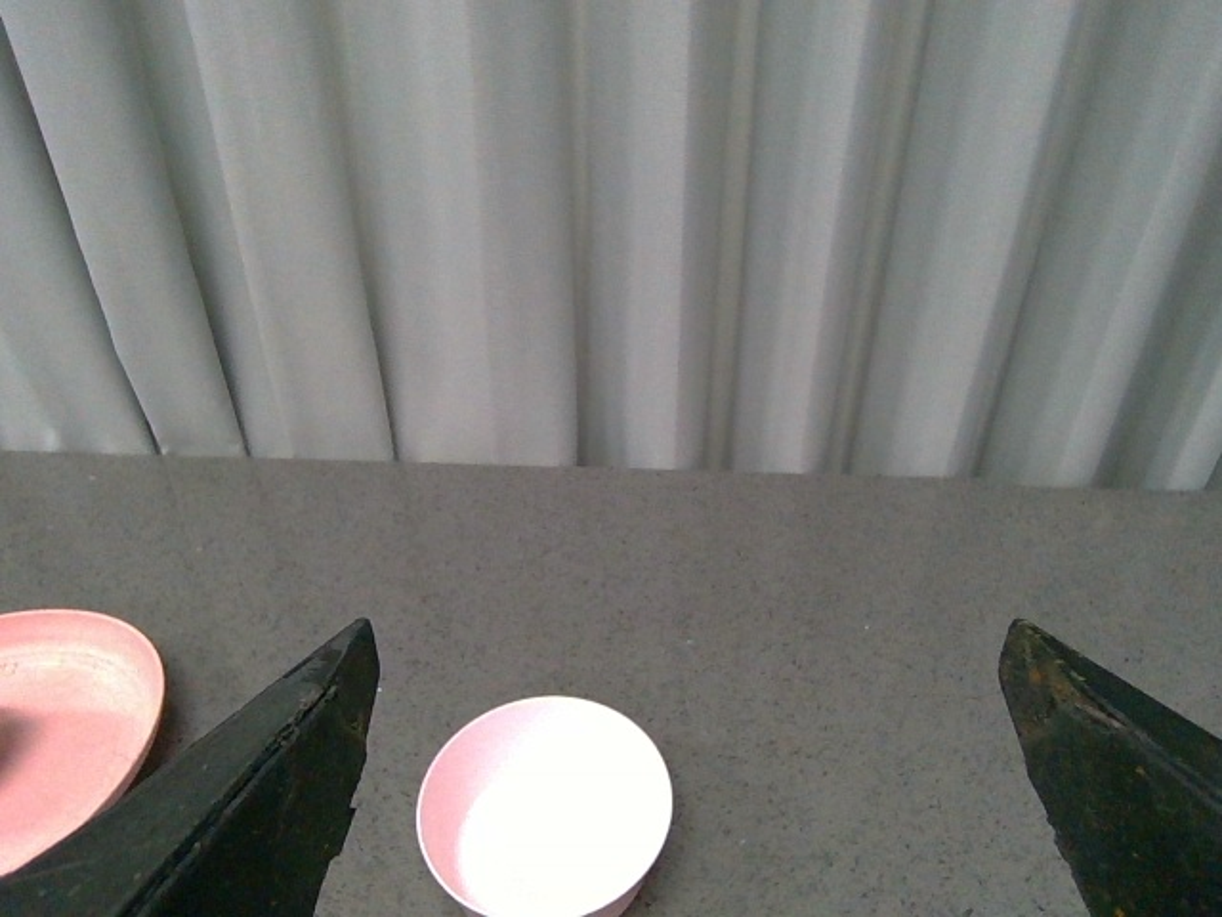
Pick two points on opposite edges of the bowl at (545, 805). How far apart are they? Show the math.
Actual span ≈ 12.6 cm
Opposite edges: (417, 806), (673, 806)
Span in pixels = 673 - 417 = 256 px
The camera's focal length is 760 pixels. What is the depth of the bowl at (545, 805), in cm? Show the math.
Distance from the camera = focal length × actual span / span in pixels = 760 × 12.6 / 256 = 37.4 cm
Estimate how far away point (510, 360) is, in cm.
66.2
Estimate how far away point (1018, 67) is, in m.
0.544
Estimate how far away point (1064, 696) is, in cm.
8.6
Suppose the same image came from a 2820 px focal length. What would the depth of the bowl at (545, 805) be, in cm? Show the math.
Distance from the camera = focal length × actual span / span in pixels = 2820 × 12.6 / 256 = 138.8 cm
